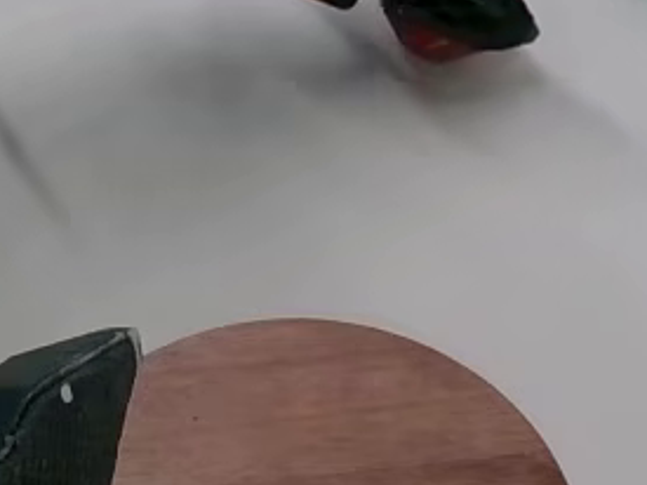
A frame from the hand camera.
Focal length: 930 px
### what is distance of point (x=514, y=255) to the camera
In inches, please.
12.6 in

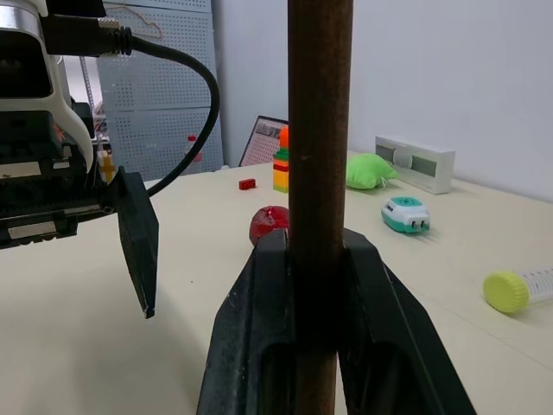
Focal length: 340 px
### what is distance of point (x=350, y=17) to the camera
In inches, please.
2.5 in

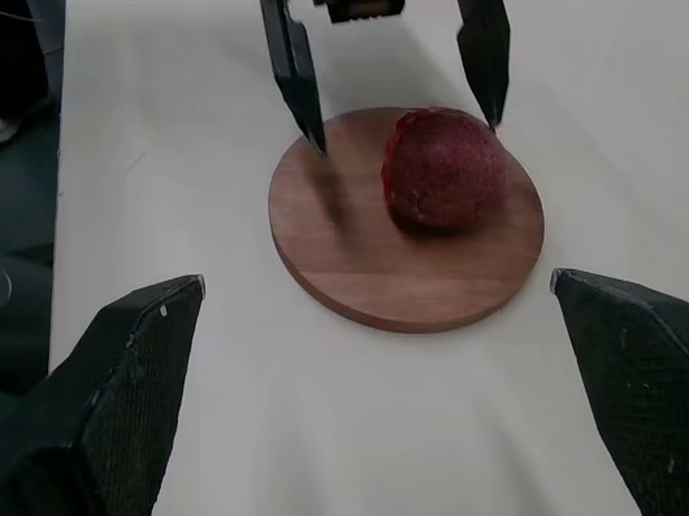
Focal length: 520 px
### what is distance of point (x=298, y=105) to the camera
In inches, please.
7.7 in

